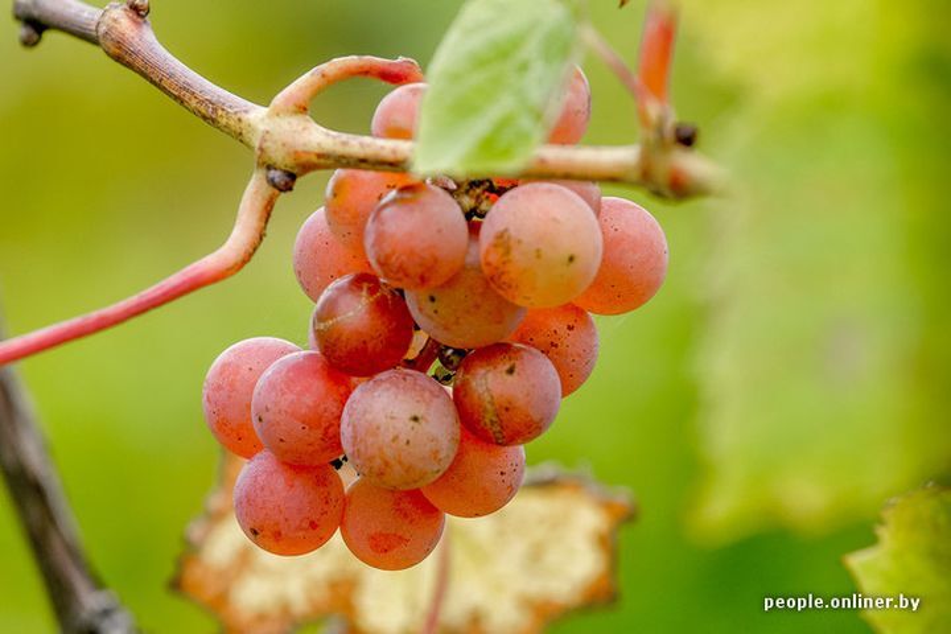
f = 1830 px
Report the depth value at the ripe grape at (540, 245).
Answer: About 234 millimetres.
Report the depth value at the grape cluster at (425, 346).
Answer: About 268 millimetres.
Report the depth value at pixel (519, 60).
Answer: About 208 millimetres.
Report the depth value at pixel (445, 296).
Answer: About 245 millimetres.
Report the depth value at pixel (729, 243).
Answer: About 204 millimetres.
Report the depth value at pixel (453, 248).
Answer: About 240 millimetres.
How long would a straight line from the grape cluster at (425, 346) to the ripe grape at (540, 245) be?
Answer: About 39 millimetres.
